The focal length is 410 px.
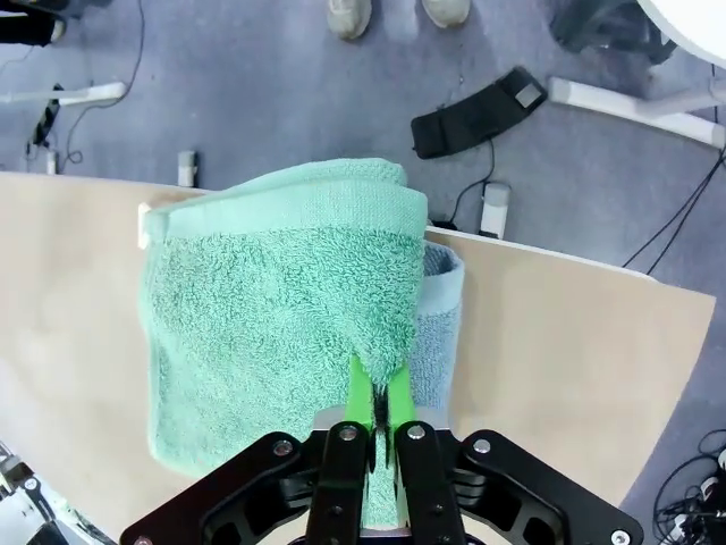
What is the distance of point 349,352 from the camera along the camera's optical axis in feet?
0.502

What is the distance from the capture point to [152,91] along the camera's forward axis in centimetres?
125.7

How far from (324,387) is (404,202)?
0.259ft

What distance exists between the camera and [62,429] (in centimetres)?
43.0

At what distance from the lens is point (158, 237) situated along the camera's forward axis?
0.660ft

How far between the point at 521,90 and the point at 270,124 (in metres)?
0.725

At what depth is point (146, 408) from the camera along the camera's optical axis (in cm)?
33.0

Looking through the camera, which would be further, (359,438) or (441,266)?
(441,266)

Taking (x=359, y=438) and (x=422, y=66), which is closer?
(x=359, y=438)

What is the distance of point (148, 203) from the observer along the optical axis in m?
0.263

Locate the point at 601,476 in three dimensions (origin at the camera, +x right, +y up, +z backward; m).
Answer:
(0.153, -0.126, -0.214)

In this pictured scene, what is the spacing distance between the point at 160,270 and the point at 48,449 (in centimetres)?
57.9

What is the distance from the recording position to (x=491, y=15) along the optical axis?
88.0cm

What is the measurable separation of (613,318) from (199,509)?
0.204 m

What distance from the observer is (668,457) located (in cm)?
104.2

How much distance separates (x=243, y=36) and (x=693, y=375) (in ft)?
5.805

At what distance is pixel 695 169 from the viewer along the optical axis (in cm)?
81.8

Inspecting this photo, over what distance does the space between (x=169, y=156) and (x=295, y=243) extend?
1398 mm

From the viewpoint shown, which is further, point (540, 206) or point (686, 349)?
point (540, 206)

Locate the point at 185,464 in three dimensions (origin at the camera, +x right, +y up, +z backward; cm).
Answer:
(-9.6, -9.7, -18.9)

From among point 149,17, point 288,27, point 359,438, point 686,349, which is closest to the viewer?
point 359,438

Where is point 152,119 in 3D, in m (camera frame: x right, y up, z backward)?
(-0.786, 0.599, -1.291)

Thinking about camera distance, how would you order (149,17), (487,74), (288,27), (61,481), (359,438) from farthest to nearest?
(149,17), (288,27), (487,74), (61,481), (359,438)
